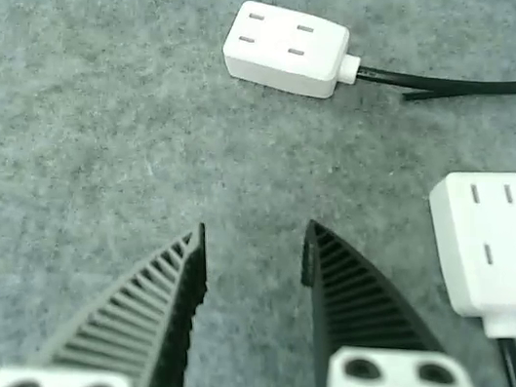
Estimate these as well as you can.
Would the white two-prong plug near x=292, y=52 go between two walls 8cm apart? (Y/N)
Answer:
Y
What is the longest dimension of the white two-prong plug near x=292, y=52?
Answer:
5.6cm
